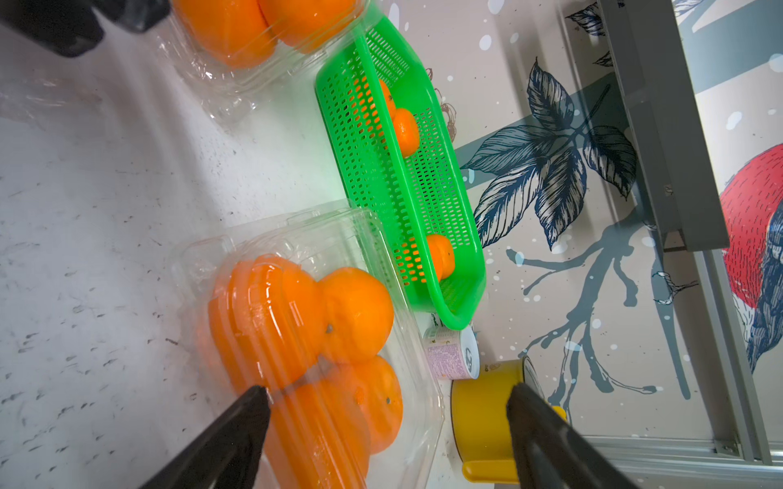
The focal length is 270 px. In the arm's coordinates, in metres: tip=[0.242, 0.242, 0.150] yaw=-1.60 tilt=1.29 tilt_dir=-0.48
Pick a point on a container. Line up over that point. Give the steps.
Container: pixel (322, 420)
Going straight down, the gripper lands at: (191, 410)
Error right in the picture ≈ 0.034 m
Error up in the picture ≈ -0.004 m
Picture right, in the arm's axes = (cos(yaw), sin(yaw)) = (cos(-1.60), sin(-1.60)) = (-0.029, -1.000)
Picture up, in the arm's axes = (-sin(yaw), cos(yaw)) = (1.000, -0.029)
Move = error right * picture right + error up * picture up = 0.034 * (-0.029, -1.000) + (-0.004) * (1.000, -0.029) = (-0.005, -0.034) m
Goal = tip + move = (0.242, 0.242) + (-0.005, -0.034) = (0.237, 0.208) m
Distance to move = sqrt((-0.005)^2 + (-0.034)^2) = 0.034 m
Already lined up (within 0.02 m)? 0.034 >= 0.02, so no
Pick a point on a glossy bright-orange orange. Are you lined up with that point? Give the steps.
Glossy bright-orange orange: pixel (360, 308)
Going straight down, the gripper lands at: (191, 410)
Error right in the picture ≈ 0.062 m
Error up in the picture ≈ 0.064 m
Picture right, in the arm's axes = (cos(yaw), sin(yaw)) = (cos(-1.60), sin(-1.60)) = (-0.029, -1.000)
Picture up, in the arm's axes = (-sin(yaw), cos(yaw)) = (1.000, -0.029)
Move = error right * picture right + error up * picture up = 0.062 * (-0.029, -1.000) + 0.064 * (1.000, -0.029) = (0.062, -0.064) m
Goal = tip + move = (0.242, 0.242) + (0.062, -0.064) = (0.304, 0.178) m
Distance to move = sqrt(0.062^2 + (-0.064)^2) = 0.089 m
Lined up (within 0.02 m)? 0.089 >= 0.02, so no
